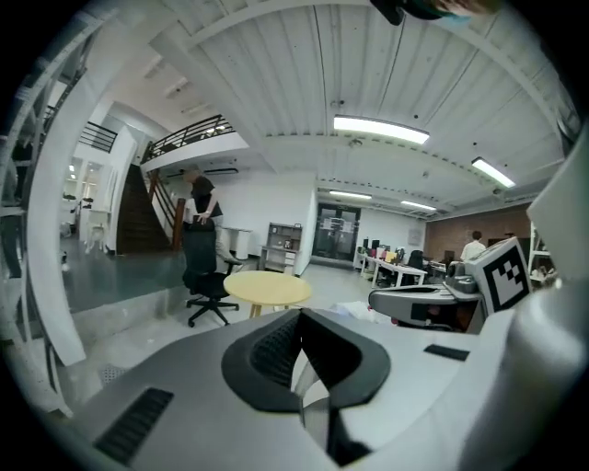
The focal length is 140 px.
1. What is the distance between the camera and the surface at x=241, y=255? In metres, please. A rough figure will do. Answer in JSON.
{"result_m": 3.35}
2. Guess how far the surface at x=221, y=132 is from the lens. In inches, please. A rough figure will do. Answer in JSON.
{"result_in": 111}
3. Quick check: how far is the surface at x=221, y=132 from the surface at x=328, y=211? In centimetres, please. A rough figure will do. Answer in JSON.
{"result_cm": 447}
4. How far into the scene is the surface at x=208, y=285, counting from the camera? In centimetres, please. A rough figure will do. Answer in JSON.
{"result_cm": 125}
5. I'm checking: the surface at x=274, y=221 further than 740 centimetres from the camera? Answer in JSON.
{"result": false}
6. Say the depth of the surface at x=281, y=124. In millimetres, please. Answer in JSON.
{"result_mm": 1981}
